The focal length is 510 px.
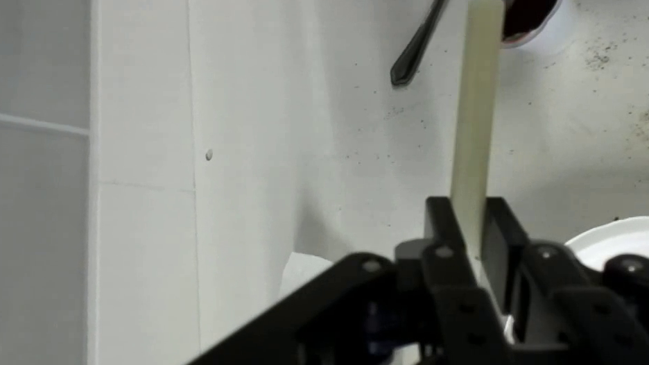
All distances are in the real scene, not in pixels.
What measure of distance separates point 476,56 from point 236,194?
0.398 metres

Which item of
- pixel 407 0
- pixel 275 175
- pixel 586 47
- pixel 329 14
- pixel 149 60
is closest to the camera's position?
pixel 586 47

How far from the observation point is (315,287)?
0.369 ft

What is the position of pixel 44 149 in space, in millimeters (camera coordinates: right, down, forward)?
(-258, -31, 499)

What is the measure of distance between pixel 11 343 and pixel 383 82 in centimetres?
37.3

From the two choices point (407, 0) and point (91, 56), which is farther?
point (91, 56)

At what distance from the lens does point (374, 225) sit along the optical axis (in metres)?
0.398

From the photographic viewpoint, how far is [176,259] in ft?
1.816

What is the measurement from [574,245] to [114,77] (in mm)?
484

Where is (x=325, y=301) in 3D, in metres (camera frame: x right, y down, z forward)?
(0.000, 0.025, 0.106)

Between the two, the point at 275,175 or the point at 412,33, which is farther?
the point at 275,175

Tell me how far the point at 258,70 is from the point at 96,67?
0.546ft

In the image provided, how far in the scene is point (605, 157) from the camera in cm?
28.0

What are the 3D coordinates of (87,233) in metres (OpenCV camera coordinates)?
(-0.223, 0.048, 0.505)

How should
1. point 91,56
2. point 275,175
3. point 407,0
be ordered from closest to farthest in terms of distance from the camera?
1. point 407,0
2. point 275,175
3. point 91,56

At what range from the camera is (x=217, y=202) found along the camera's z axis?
1.822ft

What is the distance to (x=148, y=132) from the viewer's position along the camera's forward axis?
22.25 inches

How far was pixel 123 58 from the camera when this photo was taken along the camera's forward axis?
1.856 ft

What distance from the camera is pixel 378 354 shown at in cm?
12.2

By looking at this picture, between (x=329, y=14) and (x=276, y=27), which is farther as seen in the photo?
(x=276, y=27)

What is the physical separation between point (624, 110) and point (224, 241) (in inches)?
15.46

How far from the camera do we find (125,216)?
1.736 ft

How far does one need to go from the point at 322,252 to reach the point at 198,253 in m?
0.189
